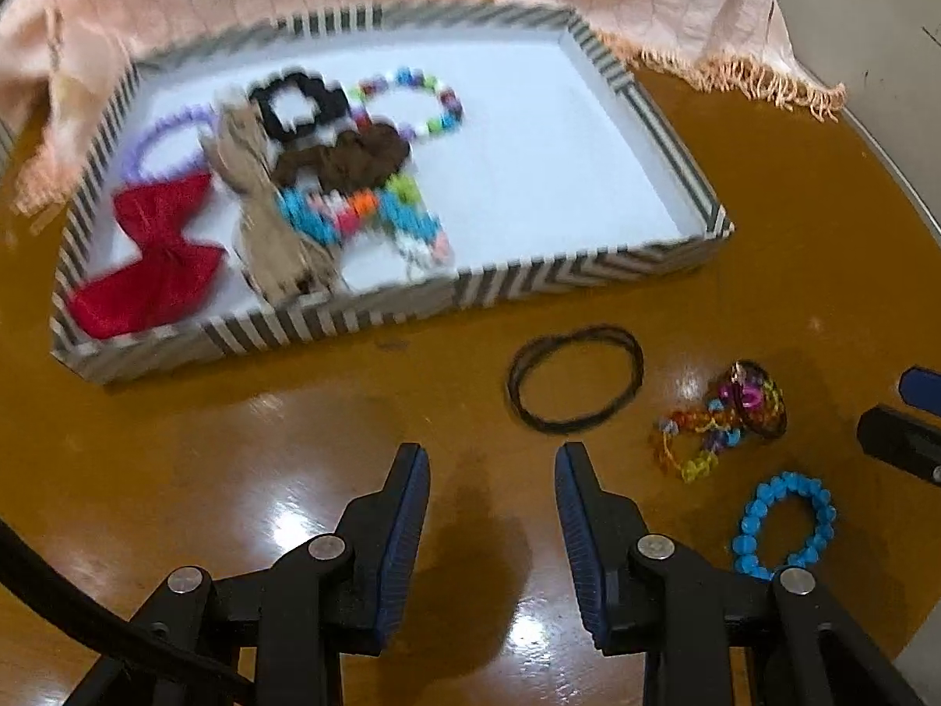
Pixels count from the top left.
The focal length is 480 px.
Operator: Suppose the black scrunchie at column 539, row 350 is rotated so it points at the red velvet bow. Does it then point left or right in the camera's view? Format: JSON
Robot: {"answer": "left"}
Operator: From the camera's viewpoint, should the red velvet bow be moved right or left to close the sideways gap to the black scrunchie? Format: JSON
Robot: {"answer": "right"}
